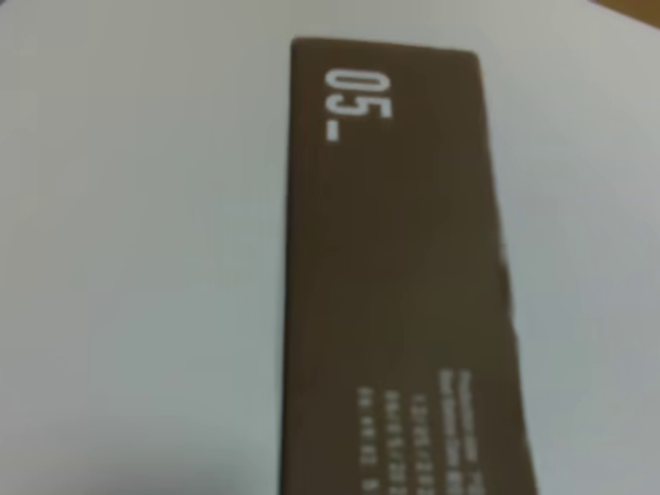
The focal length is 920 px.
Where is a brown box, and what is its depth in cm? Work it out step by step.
Location: (395, 383)
Edge pixels: (284, 384), (520, 389)
Size in pixels = √((520 - 284)² + (389 - 384)²) = 236 px
Actual size ≈ 2.9 cm
Depth = focal length · actual size / size in pixels = 920 · 2.9 / 236 = 11.3 cm
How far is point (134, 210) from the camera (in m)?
0.322
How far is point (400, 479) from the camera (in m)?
0.106
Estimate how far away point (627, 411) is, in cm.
29.0
